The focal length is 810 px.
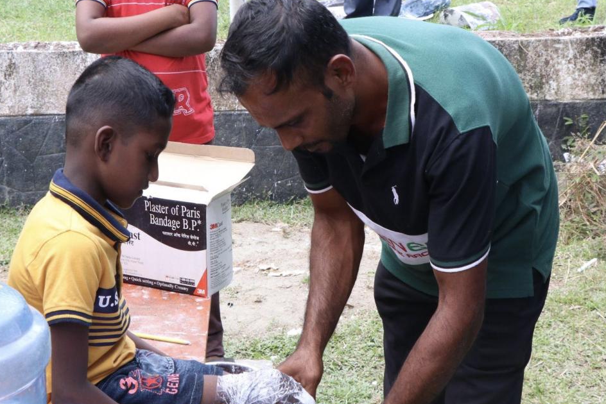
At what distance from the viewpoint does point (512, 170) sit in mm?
1967

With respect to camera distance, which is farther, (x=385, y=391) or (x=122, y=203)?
(x=385, y=391)

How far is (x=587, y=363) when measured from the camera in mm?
3532

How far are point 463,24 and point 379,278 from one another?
157 inches

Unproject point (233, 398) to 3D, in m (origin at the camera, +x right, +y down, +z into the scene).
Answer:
(-0.18, 0.52, 2.15)

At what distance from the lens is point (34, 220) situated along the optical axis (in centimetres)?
198

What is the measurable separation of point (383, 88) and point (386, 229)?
40cm

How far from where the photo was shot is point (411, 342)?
7.70 ft

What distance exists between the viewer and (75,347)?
1.87m

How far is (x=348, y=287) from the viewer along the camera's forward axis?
7.73 ft

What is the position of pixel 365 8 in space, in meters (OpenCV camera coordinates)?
(0.47, -1.47, 6.17)

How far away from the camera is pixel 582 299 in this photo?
3.99 meters

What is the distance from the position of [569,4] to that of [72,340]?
267 inches

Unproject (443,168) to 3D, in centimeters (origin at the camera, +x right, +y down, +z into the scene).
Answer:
(30, -7, 171)

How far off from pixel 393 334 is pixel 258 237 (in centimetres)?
246

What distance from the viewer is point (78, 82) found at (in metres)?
2.16

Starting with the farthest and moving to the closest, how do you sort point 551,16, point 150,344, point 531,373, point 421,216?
point 551,16
point 531,373
point 150,344
point 421,216

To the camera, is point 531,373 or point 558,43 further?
point 558,43

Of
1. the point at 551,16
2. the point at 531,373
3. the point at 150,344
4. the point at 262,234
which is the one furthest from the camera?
the point at 551,16

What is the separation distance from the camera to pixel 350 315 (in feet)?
13.1

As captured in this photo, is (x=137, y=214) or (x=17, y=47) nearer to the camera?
(x=137, y=214)

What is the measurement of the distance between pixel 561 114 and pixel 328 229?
312 centimetres

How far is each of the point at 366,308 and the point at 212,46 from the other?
1.52 meters
